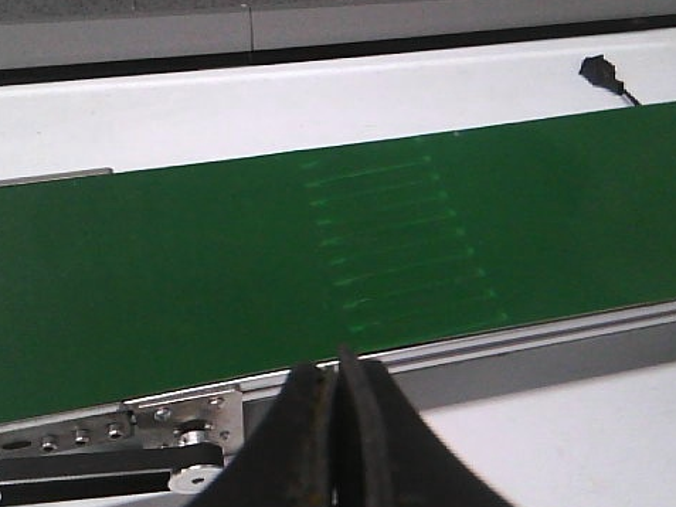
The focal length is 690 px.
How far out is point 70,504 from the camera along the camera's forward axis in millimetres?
353

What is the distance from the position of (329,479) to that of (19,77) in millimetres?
557

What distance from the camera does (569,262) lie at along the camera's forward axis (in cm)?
37.8

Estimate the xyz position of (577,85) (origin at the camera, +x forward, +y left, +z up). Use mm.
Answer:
(590, -202, 142)

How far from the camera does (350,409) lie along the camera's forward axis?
0.344 feet

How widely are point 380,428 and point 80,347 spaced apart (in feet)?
0.896

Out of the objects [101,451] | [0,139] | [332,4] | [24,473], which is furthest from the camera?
[332,4]

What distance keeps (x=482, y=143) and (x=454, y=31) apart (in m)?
0.222

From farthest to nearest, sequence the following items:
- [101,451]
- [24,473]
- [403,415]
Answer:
[101,451] > [24,473] > [403,415]

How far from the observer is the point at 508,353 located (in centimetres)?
36.1

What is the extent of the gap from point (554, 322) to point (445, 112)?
254mm

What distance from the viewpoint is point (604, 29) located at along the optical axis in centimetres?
64.8

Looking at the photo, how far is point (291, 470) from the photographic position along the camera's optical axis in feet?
0.264

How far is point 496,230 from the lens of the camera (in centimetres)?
39.0

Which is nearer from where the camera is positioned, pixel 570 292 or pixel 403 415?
pixel 403 415

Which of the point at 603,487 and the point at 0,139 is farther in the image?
the point at 0,139

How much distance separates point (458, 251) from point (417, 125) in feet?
0.647

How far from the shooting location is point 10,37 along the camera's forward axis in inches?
20.86

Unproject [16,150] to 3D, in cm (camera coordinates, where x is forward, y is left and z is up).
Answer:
(50.8, 23.5, 7.5)

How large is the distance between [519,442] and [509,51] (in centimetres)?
36.9

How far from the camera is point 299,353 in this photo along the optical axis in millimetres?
335

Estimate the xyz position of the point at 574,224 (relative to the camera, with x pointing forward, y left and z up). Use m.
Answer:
(0.396, -0.134, 0.016)
